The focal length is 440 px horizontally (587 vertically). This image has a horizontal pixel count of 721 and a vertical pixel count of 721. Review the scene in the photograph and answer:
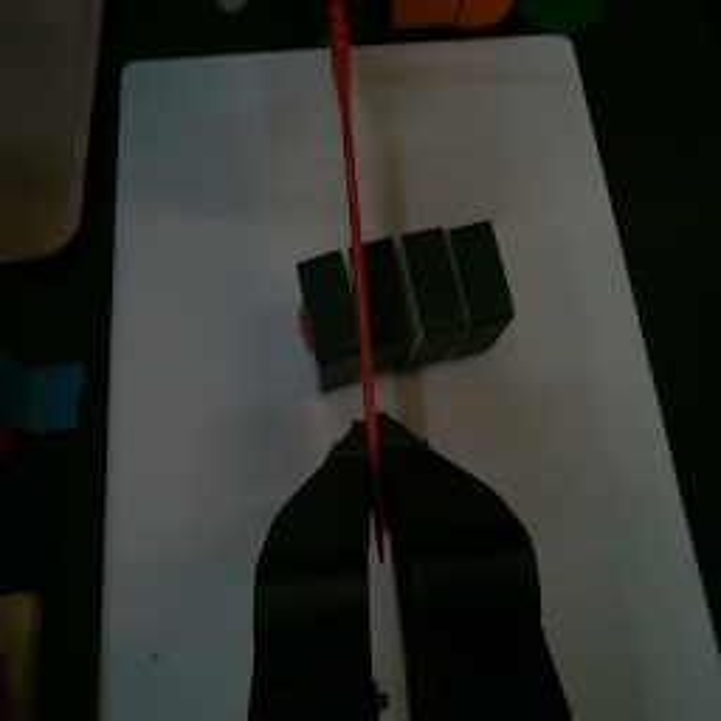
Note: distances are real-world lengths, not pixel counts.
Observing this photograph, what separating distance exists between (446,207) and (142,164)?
0.579ft

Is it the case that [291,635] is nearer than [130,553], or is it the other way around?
[291,635]

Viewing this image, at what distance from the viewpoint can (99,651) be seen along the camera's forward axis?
199 millimetres

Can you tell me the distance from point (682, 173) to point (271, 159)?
9.72 inches

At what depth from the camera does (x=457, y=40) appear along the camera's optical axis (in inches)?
10.80

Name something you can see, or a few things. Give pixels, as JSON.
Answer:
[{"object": "roll", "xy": [409, 297]}, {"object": "knife", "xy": [359, 271]}]

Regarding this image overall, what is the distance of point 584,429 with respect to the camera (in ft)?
0.734

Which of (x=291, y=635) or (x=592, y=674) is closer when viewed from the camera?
(x=291, y=635)

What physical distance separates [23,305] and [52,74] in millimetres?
116

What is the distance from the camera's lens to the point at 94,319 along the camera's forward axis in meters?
0.233

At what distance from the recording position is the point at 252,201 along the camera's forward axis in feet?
0.802

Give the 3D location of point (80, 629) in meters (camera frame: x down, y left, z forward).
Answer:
(0.092, 0.132, 0.202)

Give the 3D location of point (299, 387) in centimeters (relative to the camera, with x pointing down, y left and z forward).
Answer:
(0.7, 3.1, 22.3)

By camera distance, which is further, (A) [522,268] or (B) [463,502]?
(A) [522,268]

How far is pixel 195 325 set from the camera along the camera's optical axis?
22.9cm

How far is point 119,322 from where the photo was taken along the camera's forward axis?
229 mm

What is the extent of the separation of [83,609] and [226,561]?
0.071 meters

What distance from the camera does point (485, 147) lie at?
0.258 m
